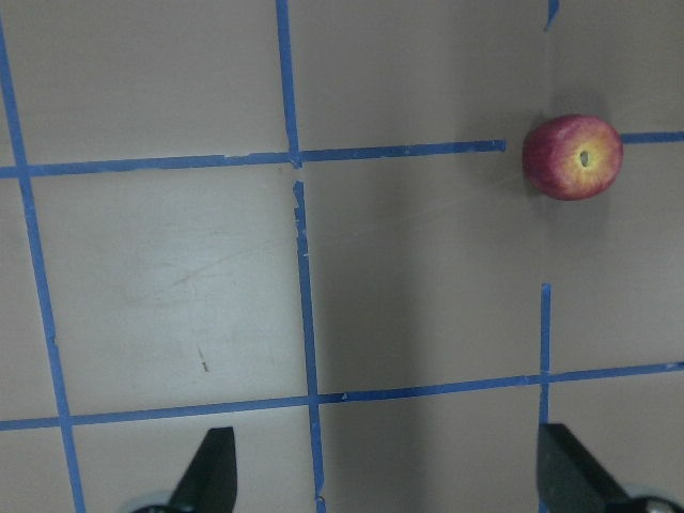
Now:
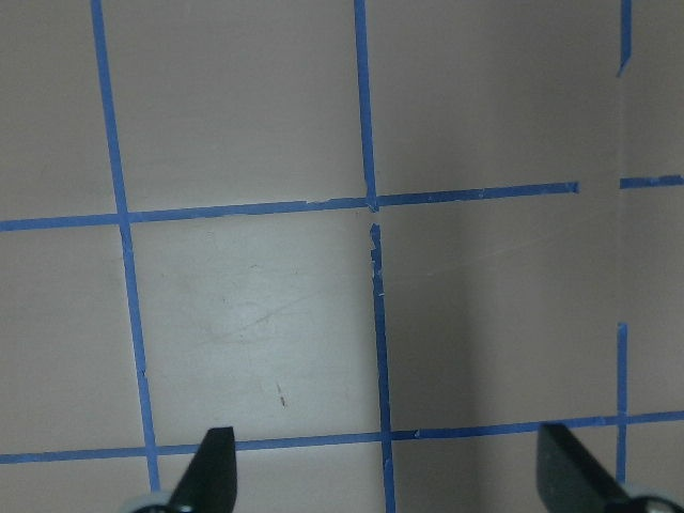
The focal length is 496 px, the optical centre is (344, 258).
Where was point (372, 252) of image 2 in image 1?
[296, 211]
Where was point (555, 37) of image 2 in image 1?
out of view
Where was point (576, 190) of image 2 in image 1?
[502, 148]
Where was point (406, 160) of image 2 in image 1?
[330, 114]
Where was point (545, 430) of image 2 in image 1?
on the gripper
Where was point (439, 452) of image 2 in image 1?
[367, 414]
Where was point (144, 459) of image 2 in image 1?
[58, 429]
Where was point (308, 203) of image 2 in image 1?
[226, 157]
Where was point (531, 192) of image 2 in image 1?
[458, 150]
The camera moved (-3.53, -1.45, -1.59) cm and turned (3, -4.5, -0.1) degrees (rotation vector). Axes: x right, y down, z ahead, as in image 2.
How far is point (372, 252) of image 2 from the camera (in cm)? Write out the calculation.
Same point in image 1: (296, 211)
Lens distortion: small
Without the rotation = (296, 211) rotated by (-3, 4.5, 0.1) degrees = (335, 237)
Disparity in x = 335 - 372 = -37 px
Pixels from centre = 335 - 344 = -9 px
Depth = (focal length * move right - pixels from centre * move ahead) / disparity = (496 * (-3.53) - (-9) * (-1.59)) / (-37) = (-1750.88 - 14.31) / (-37) = -1765.19 / (-37) = 47.7 cm
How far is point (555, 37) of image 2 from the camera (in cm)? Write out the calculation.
Same point in image 1: out of view, so can't triangulate
Estimated depth ≈ 45.3 cm
